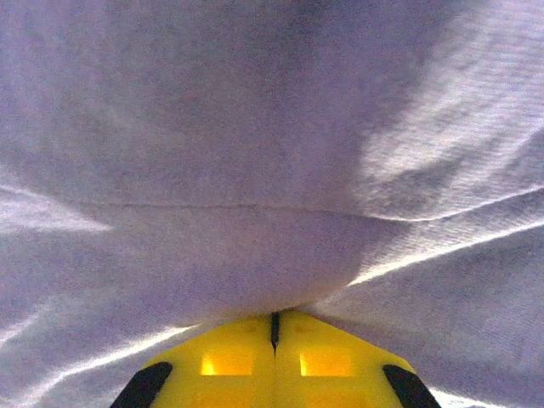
Any idea how far pixel 356,176 is from pixel 200,157?
Options: 3.2cm | 5.1cm
Answer:
3.2cm
What distance is pixel 86,232 from the camera at?
Options: 8.0cm | 12.7cm
Answer:
8.0cm
Which is further off, pixel 524,315 or pixel 170,112?
Options: pixel 524,315 | pixel 170,112
Answer:
pixel 524,315
